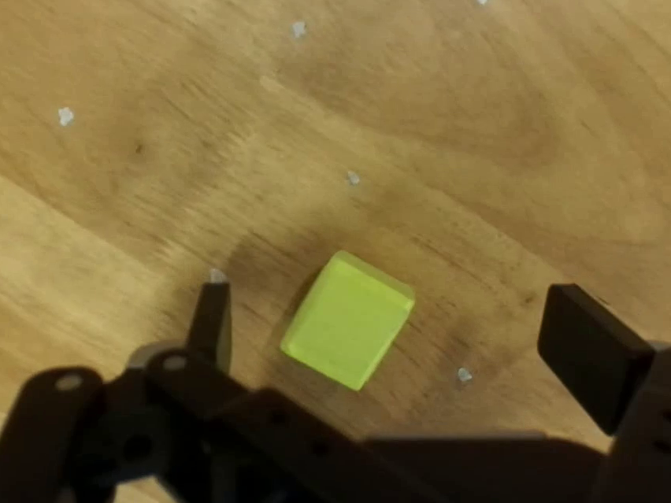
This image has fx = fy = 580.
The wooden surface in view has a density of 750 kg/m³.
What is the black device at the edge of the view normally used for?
Gripping and picking up objects
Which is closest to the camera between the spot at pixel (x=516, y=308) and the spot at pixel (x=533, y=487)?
The spot at pixel (x=533, y=487).
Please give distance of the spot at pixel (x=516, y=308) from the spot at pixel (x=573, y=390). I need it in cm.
5.7 cm.
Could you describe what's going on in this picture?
A yellow-green block with rounded edges sits on a wooden surface dotted with a few small pale specks. The dark fingers of a gripper reach in from the bottom and right, on either side of the block.
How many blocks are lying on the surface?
One
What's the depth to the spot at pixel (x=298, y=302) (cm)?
19.9 cm.
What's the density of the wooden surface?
750 kg/m³
